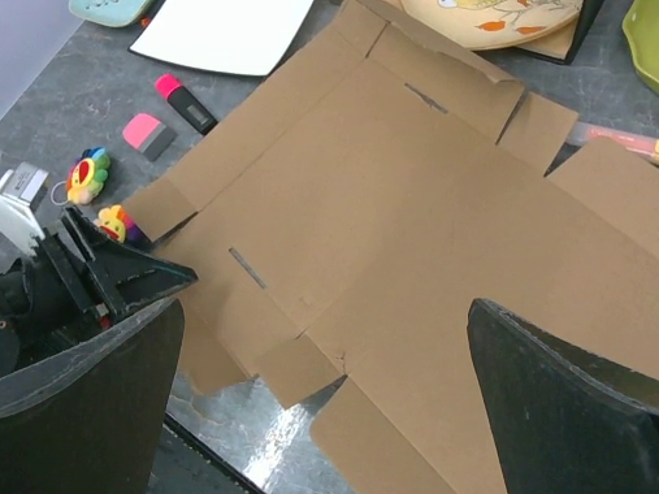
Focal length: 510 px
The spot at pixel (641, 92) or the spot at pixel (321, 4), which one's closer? the spot at pixel (641, 92)
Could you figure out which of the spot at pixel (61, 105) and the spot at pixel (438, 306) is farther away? My answer is the spot at pixel (61, 105).
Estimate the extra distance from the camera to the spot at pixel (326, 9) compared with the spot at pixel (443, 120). By about 94 mm.
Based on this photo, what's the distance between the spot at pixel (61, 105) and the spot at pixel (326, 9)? Just about 367 mm.
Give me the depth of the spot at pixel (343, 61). It's about 571 mm away.
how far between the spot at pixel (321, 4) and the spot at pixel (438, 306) Around 397 mm.
